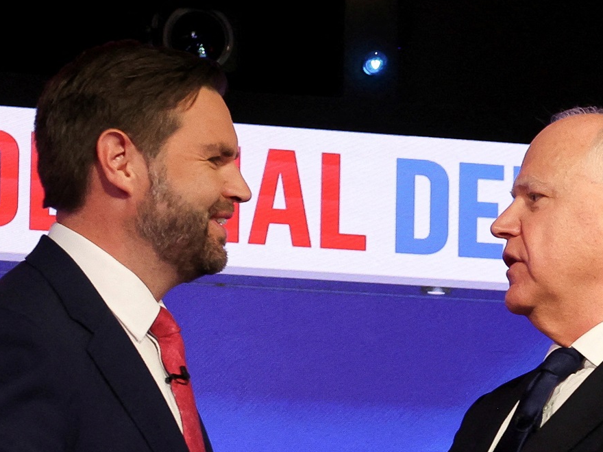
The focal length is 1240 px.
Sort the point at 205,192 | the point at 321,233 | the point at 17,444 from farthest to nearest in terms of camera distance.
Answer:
the point at 321,233 → the point at 205,192 → the point at 17,444

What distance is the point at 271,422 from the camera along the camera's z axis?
12.7 ft

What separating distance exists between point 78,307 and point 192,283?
2.04 metres

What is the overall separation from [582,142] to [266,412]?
81.0 inches

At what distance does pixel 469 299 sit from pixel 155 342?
219 centimetres

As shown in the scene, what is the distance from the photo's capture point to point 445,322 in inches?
159

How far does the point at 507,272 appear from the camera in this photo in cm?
209

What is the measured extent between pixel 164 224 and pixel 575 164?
2.22 ft

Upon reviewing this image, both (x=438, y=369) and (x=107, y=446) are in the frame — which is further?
(x=438, y=369)

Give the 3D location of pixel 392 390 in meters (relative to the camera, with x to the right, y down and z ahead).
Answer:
(0.29, 0.53, 3.99)

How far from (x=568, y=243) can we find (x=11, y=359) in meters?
0.90

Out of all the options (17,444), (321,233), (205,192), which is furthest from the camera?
(321,233)

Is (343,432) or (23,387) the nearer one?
(23,387)

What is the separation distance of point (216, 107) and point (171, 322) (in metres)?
0.36

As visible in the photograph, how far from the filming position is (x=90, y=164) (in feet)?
6.37

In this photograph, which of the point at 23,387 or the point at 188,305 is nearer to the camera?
the point at 23,387

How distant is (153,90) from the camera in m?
1.98

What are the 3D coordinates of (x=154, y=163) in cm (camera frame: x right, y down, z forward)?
(-23, -10, 195)

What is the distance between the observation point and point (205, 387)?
386 centimetres

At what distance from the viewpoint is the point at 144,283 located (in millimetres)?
1940

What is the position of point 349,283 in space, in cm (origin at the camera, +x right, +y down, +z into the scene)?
(15, 18, 380)

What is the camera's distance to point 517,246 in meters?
2.07

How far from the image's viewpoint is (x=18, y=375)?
163cm
